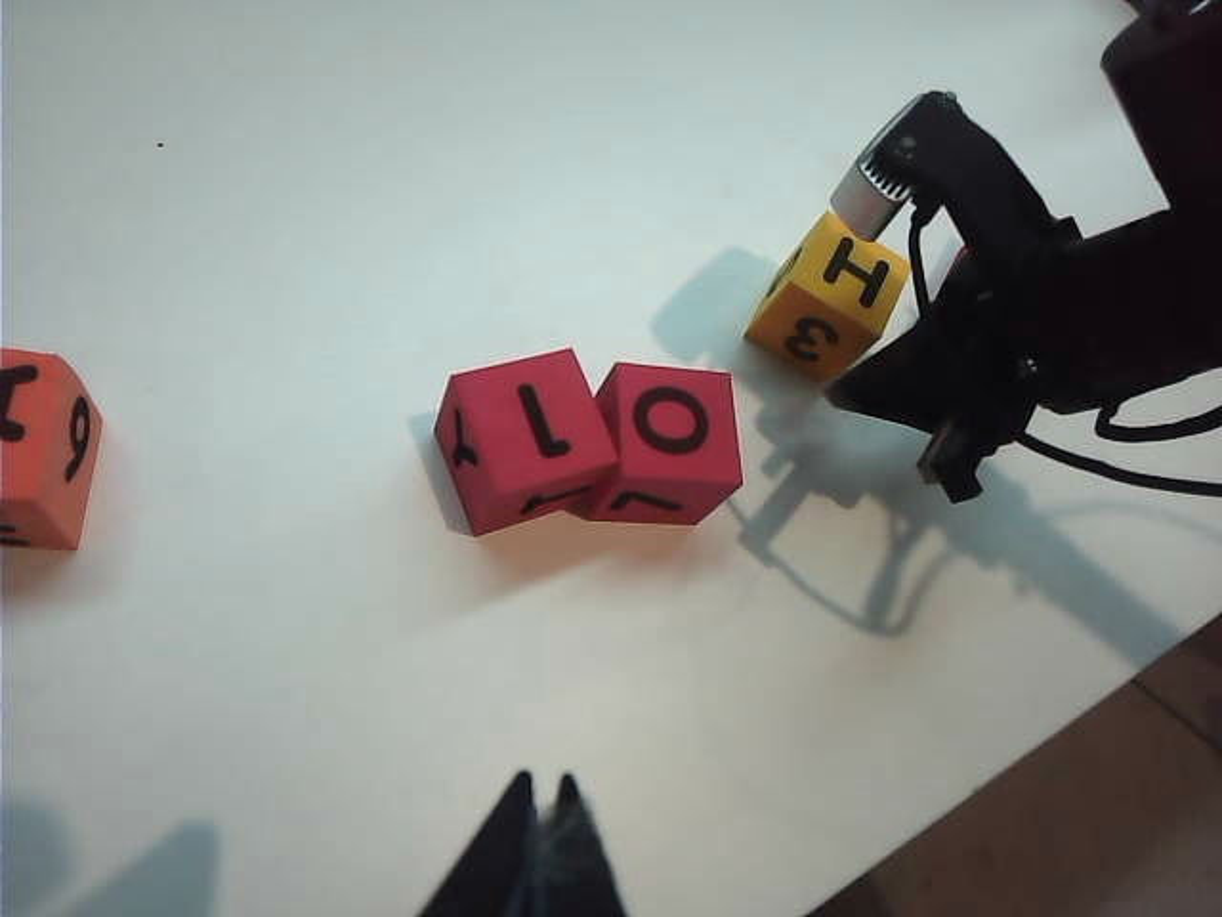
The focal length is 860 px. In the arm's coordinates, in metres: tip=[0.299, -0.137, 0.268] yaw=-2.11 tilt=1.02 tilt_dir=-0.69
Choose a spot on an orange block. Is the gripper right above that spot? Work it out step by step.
Orange block: pixel (48, 415)
Going straight down, the gripper lands at: (424, 891)
Gap right in the picture ≈ -0.135 m
Gap up in the picture ≈ 0.127 m
Picture right, in the arm's axes = (cos(yaw), sin(yaw)) = (cos(-2.11), sin(-2.11)) = (-0.513, -0.858)
Picture up, in the arm's axes = (-sin(yaw), cos(yaw)) = (0.858, -0.513)
Move = gap right * picture right + gap up * picture up = -0.135 * (-0.513, -0.858) + 0.127 * (0.858, -0.513) = (0.178, 0.051) m
Target = tip + move = (0.299, -0.137) + (0.178, 0.051) = (0.477, -0.086) m
Length of the move = sqrt(0.178^2 + 0.051^2) = 0.185 m
Lined up (within 0.02 m)? 0.185 >= 0.02, so no
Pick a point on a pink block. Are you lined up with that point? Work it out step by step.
Pink block: pixel (520, 430)
Going straight down, the gripper lands at: (424, 891)
Gap right in the picture ≈ 0.011 m
Gap up in the picture ≈ 0.149 m
Picture right, in the arm's axes = (cos(yaw), sin(yaw)) = (cos(-2.11), sin(-2.11)) = (-0.513, -0.858)
Picture up, in the arm's axes = (-sin(yaw), cos(yaw)) = (0.858, -0.513)
Move = gap right * picture right + gap up * picture up = 0.011 * (-0.513, -0.858) + 0.149 * (0.858, -0.513) = (0.122, -0.086) m
Target = tip + move = (0.299, -0.137) + (0.122, -0.086) = (0.421, -0.223) m
Length of the move = sqrt(0.122^2 + (-0.086)^2) = 0.149 m
Lined up (within 0.02 m)? 0.149 >= 0.02, so no
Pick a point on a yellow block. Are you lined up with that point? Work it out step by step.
Yellow block: pixel (829, 300)
Going straight down, the gripper lands at: (424, 891)
Gap right in the picture ≈ 0.145 m
Gap up in the picture ≈ 0.241 m
Picture right, in the arm's axes = (cos(yaw), sin(yaw)) = (cos(-2.11), sin(-2.11)) = (-0.513, -0.858)
Picture up, in the arm's axes = (-sin(yaw), cos(yaw)) = (0.858, -0.513)
Move = gap right * picture right + gap up * picture up = 0.145 * (-0.513, -0.858) + 0.241 * (0.858, -0.513) = (0.132, -0.248) m
Target = tip + move = (0.299, -0.137) + (0.132, -0.248) = (0.431, -0.385) m
Length of the move = sqrt(0.132^2 + (-0.248)^2) = 0.281 m
Lined up (within 0.02 m)? 0.281 >= 0.02, so no
